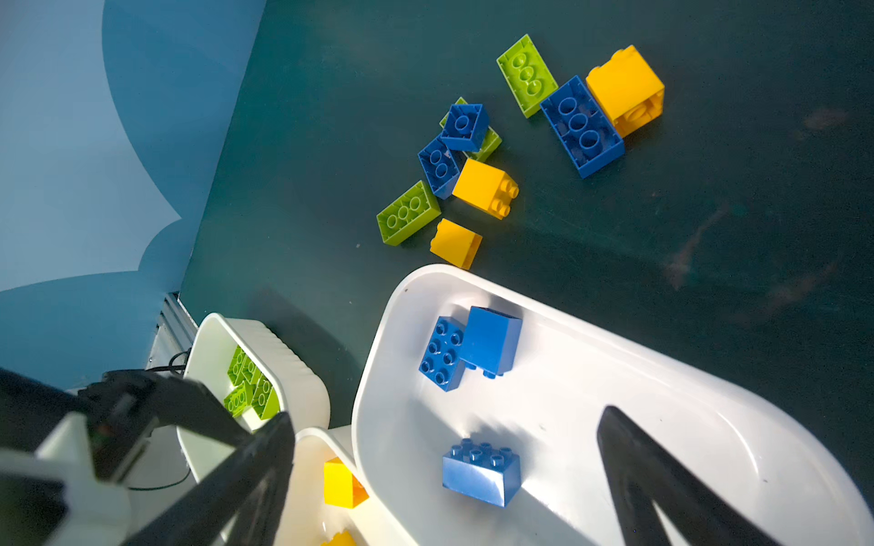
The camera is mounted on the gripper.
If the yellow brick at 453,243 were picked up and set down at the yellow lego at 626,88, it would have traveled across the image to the right.
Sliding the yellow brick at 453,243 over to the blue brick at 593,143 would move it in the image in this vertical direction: up.
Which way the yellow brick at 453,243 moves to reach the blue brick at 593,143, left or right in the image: right.
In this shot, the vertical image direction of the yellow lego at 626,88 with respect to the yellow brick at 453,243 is up.
